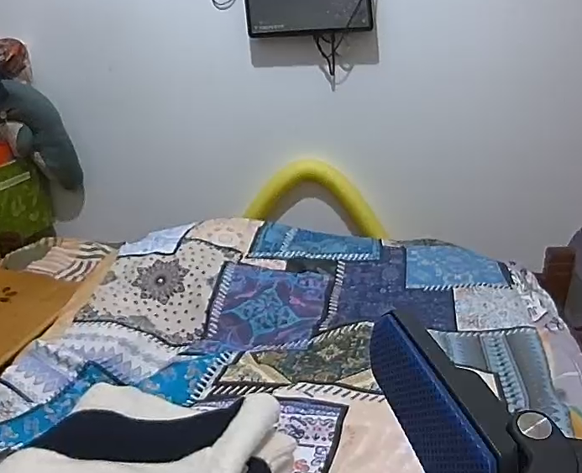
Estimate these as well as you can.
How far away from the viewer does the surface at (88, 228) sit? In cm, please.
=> Close to 192.1 centimeters.
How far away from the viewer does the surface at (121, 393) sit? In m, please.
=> Looks like 0.533 meters.
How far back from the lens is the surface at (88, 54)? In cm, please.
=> I'd estimate 168.2 centimeters.
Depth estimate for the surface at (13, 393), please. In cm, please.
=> Looks like 61.5 centimeters.
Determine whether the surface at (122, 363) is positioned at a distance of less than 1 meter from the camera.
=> Yes.
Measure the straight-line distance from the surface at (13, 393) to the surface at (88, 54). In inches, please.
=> My estimate is 56.3 inches.
